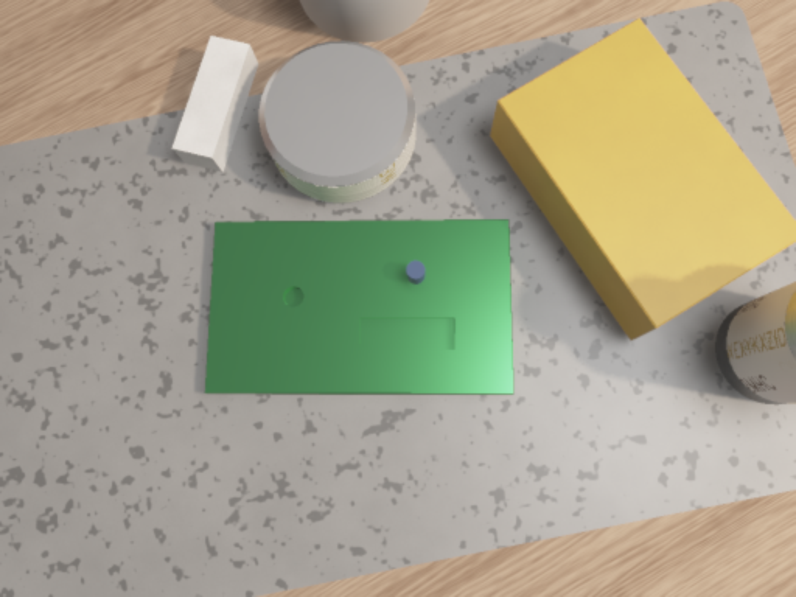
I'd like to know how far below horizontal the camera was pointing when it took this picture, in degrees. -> 78
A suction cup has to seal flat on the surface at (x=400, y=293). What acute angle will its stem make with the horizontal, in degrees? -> 90
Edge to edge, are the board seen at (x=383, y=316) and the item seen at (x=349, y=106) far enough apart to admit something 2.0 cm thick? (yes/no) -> No
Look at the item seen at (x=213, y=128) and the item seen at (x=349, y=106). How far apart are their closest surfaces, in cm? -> 2.0
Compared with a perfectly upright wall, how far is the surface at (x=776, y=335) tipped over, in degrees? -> 0
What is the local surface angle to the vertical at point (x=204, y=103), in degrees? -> 90
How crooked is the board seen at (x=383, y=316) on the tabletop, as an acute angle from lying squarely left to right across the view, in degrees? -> 0
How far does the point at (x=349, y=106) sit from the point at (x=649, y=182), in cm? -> 16.0
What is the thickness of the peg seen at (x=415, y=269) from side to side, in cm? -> 1.0
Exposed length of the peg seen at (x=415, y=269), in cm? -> 1.3
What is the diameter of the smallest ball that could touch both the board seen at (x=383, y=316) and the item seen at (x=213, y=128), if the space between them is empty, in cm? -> 3.2
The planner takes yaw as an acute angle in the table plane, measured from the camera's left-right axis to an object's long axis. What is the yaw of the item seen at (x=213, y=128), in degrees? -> 75
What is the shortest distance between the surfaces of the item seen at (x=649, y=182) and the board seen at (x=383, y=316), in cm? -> 2.0
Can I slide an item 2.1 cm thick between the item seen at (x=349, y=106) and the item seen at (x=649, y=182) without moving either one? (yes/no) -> Yes
